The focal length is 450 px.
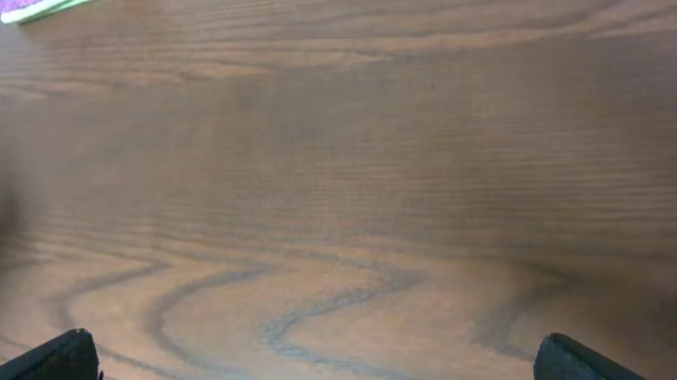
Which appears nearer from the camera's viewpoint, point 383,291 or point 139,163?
point 383,291

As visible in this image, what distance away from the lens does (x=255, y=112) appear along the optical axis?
0.384m

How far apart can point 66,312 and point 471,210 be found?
0.320 meters

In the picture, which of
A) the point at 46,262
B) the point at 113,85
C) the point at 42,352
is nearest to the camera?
the point at 42,352

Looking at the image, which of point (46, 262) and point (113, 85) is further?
point (113, 85)

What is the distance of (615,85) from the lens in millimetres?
314

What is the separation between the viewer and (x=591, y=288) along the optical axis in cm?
26.4

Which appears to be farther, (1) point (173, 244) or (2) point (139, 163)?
(2) point (139, 163)

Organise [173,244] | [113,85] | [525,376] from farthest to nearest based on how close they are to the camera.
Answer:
[113,85] > [173,244] > [525,376]

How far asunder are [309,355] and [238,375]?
50 millimetres

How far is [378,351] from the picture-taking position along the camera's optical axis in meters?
0.276

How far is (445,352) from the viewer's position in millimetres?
267

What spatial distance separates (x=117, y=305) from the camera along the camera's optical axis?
0.337m

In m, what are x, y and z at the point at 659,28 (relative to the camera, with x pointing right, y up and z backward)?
(0.218, 0.110, -0.323)

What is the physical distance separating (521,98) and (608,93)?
53mm

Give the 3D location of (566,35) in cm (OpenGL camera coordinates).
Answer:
(16.4, 11.2, -34.0)

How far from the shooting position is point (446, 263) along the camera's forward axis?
0.951 feet

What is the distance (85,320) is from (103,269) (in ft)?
0.137

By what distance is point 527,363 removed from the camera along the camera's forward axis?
0.254m

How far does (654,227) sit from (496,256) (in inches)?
3.45

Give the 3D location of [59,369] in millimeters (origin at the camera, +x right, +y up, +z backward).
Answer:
(-51, -33, -78)

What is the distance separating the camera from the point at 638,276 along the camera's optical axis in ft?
0.854

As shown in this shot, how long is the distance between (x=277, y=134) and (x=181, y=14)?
0.675ft
